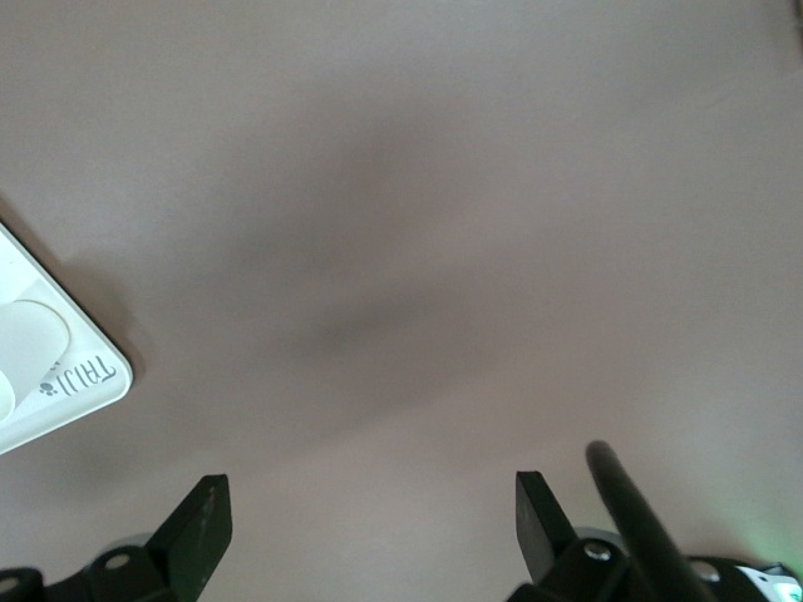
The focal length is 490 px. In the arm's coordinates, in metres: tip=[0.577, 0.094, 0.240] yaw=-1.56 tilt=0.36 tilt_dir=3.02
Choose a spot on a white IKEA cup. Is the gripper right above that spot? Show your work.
White IKEA cup: at (34, 335)
Going straight down, the gripper lands at: (402, 237)
Offset right in the picture ≈ -0.294 m
Offset up in the picture ≈ -0.069 m
Picture right, in the arm's axes = (cos(yaw), sin(yaw)) = (cos(-1.56), sin(-1.56)) = (0.011, -1.000)
Picture up, in the arm's axes = (-sin(yaw), cos(yaw)) = (1.000, 0.011)
Move = offset right * picture right + offset up * picture up = -0.294 * (0.011, -1.000) + (-0.069) * (1.000, 0.011) = (-0.072, 0.293) m
Target = tip + move = (0.577, 0.094) + (-0.072, 0.293) = (0.505, 0.387) m
Length of the move = sqrt((-0.072)^2 + 0.293^2) = 0.302 m
Lined up (within 0.02 m)? 0.302 >= 0.02, so no
